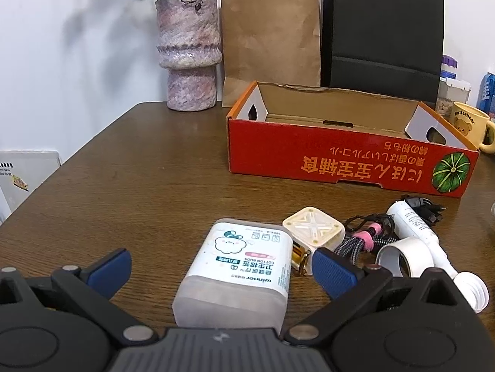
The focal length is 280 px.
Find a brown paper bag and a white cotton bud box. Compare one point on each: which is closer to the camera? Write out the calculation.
Brown paper bag: pixel (269, 40), depth ≈ 52.3 cm
White cotton bud box: pixel (239, 269), depth ≈ 16.6 cm
Comparison: 16.6 < 52.3
Answer: white cotton bud box
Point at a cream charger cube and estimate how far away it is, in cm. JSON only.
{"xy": [313, 231], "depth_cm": 20.9}
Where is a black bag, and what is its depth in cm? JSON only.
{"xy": [383, 25], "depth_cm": 42.5}
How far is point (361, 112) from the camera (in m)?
0.479
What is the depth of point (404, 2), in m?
0.389
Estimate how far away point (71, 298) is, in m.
0.072
